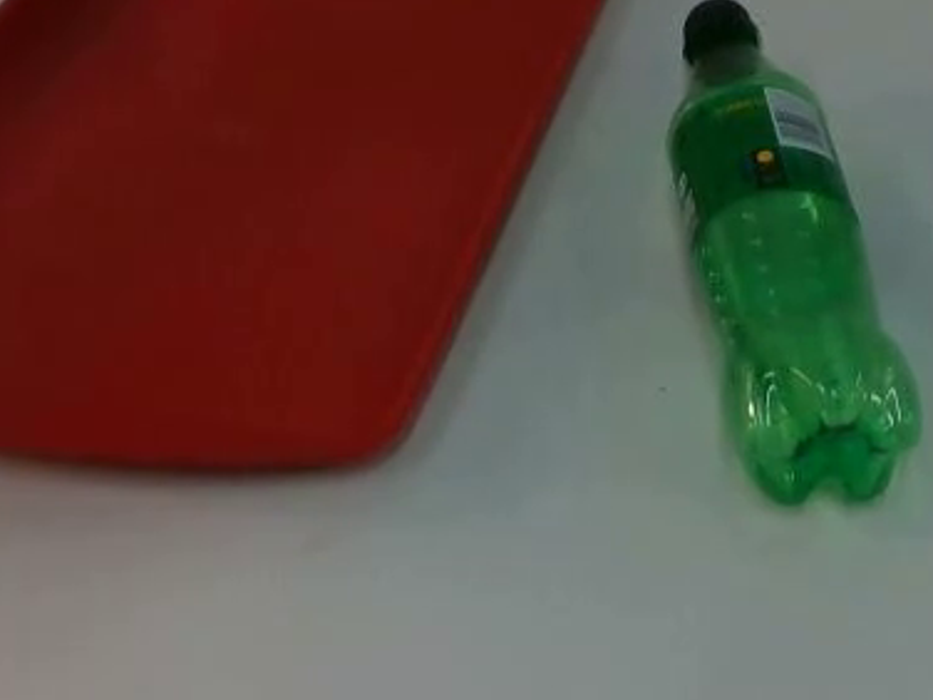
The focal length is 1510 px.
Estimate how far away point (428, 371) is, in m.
0.529
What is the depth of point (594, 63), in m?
0.654
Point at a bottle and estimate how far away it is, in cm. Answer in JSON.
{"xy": [820, 385], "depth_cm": 46.6}
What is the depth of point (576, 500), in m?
0.499
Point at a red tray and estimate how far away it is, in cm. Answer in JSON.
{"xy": [207, 179], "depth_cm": 60.5}
